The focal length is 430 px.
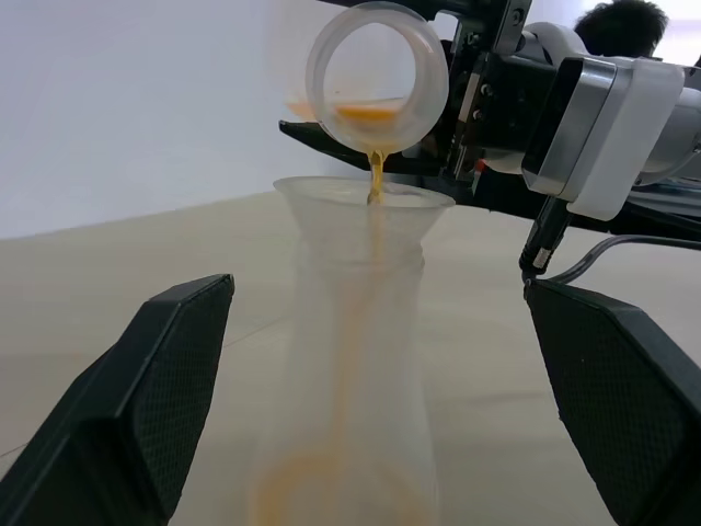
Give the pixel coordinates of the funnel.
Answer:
(362,196)

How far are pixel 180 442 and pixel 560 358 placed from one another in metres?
0.073

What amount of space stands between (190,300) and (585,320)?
0.235ft

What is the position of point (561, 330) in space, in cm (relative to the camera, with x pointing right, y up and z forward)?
(4.2, -1.3, 8.6)

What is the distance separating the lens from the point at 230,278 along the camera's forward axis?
0.339ft

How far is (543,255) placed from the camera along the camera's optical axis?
179 millimetres

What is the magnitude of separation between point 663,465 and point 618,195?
10.5cm

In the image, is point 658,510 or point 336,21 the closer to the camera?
point 658,510

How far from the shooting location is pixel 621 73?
0.132 metres

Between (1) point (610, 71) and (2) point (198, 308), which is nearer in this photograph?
(2) point (198, 308)

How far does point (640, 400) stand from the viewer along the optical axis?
2.47 inches

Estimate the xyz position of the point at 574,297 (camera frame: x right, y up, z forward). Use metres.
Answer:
(0.044, -0.006, 0.084)

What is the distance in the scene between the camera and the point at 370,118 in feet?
0.554

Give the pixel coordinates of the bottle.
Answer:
(347, 416)

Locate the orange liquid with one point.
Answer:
(366, 111)

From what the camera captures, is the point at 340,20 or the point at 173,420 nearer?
the point at 173,420

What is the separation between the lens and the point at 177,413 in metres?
0.069

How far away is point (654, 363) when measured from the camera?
0.062 m

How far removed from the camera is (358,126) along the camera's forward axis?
6.74 inches
